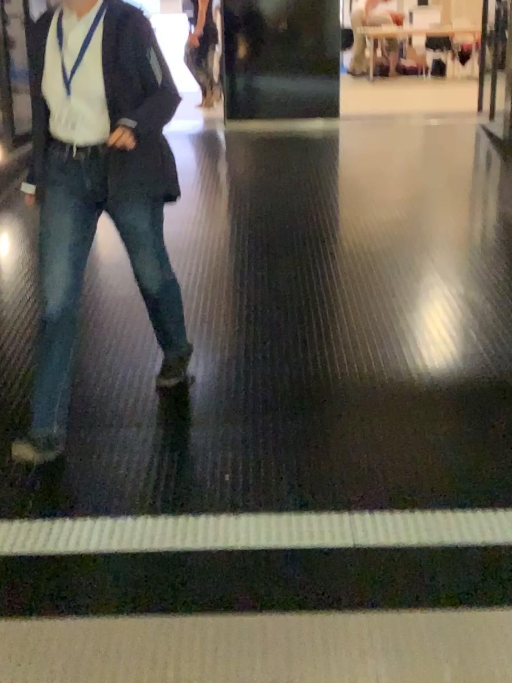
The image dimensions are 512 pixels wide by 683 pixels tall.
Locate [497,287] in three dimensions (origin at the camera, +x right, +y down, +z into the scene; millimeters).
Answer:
(1150, -256, 4328)

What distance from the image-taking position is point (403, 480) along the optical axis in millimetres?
2927

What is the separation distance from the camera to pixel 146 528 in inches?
106

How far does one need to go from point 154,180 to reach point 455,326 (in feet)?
5.43

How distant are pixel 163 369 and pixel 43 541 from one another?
1.01m

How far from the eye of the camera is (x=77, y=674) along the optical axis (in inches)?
86.8

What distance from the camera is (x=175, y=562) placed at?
255 cm

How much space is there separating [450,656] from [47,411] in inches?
57.4

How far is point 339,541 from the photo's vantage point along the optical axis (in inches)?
103

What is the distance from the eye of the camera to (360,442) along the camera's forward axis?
10.4ft

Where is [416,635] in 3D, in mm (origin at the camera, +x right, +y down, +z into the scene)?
(390, 710, 2292)

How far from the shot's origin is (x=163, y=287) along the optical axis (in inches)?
131

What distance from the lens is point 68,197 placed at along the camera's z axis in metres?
3.06

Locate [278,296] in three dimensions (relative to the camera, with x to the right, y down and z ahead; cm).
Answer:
(11, -22, 436)

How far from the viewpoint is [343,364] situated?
12.2ft

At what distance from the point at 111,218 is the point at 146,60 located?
621 millimetres
